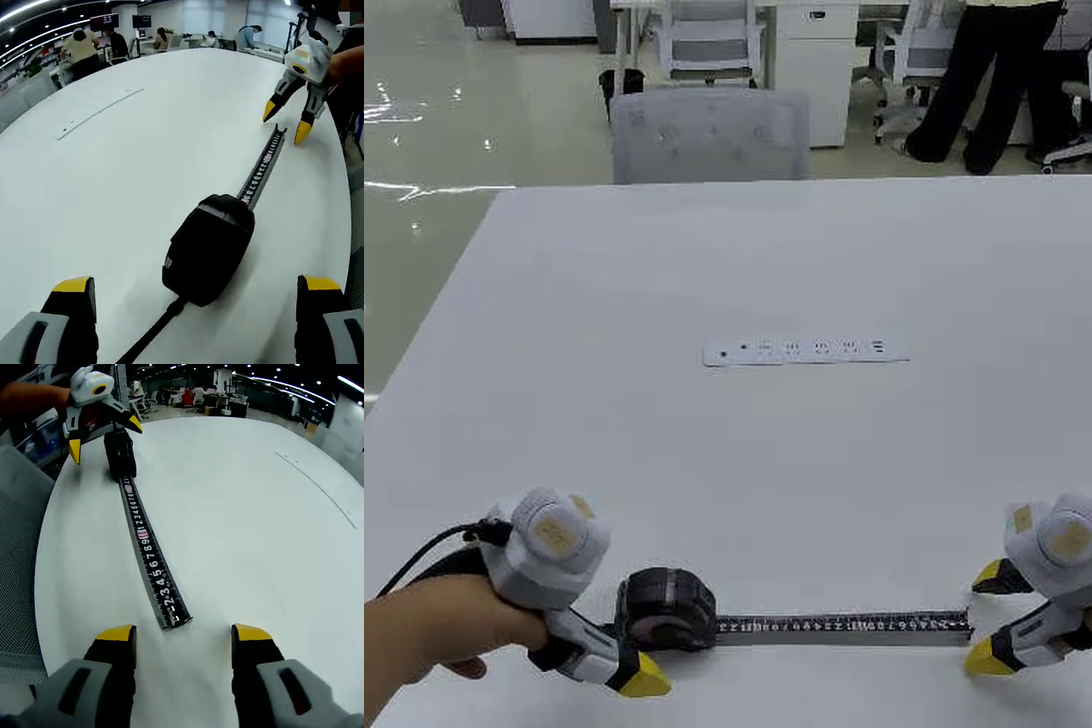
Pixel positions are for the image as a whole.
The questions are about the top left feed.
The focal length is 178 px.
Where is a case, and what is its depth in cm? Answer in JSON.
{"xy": [208, 248], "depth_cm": 10.5}
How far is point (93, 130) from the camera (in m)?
0.32
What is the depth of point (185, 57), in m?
0.91
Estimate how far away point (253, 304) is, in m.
0.14
